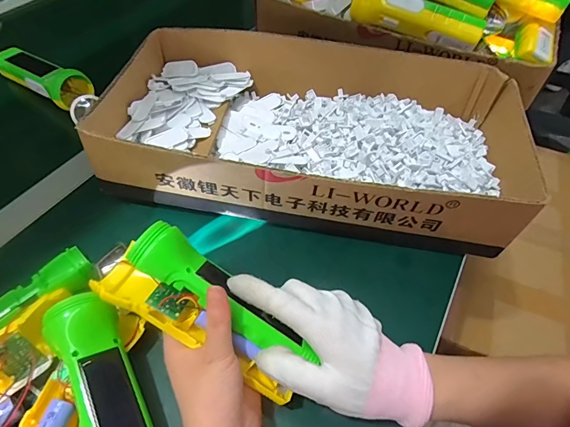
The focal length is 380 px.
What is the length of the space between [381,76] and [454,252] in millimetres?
243

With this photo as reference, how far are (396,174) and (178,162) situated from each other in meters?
0.219

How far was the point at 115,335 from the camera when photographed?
28.7 centimetres

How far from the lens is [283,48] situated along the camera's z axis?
47.3 centimetres

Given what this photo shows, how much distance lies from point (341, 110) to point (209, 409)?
0.363 metres

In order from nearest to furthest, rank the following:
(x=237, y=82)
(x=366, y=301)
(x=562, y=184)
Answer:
(x=366, y=301)
(x=237, y=82)
(x=562, y=184)

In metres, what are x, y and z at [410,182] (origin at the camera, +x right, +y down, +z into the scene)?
(0.128, -0.032, 0.384)

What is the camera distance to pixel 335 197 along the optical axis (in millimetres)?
339

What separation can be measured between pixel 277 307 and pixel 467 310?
432 mm

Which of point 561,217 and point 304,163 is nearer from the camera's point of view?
point 304,163

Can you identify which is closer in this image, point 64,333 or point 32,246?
point 64,333

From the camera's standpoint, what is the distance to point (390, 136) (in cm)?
43.1

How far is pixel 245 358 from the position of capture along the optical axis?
27.3cm

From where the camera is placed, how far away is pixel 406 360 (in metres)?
0.276

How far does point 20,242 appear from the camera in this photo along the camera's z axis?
0.386m

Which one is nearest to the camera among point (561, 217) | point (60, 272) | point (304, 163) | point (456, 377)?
point (456, 377)

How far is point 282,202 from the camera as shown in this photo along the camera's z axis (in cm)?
35.8

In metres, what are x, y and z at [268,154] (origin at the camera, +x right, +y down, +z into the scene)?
(-0.019, -0.067, 0.433)

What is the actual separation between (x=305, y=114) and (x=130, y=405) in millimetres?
367

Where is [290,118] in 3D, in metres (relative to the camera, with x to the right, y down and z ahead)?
(0.006, -0.122, 0.483)

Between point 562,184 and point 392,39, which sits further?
point 562,184

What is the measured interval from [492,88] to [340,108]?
7.14 inches

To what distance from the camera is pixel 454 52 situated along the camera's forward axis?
0.486 meters
